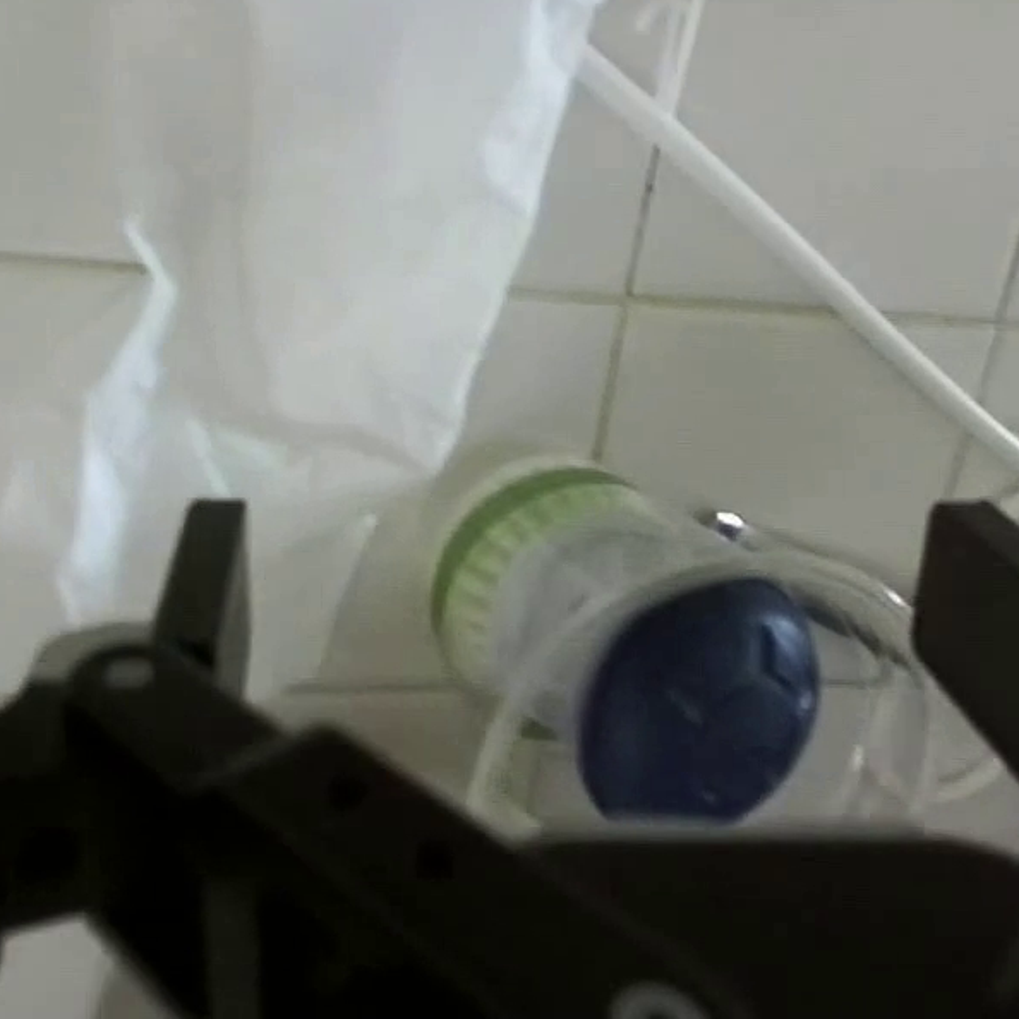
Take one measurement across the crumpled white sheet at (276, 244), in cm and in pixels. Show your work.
True size ~ 8.4 cm
Edge pixels: (122, 193), (496, 317)
Size in the image = sqrt((496 - 122)**2 + (317 - 193)**2) = 394 px
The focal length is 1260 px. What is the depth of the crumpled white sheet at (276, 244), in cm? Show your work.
Depth = focal length * true size / size in the image = 1260 * 8.4 / 394 = 26.9 cm
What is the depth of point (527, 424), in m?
0.323
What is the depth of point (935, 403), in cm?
34.9
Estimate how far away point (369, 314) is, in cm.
27.9
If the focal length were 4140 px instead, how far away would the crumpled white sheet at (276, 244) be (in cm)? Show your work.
Depth = focal length * true size / size in the image = 4140 * 8.4 / 394 = 88.3 cm
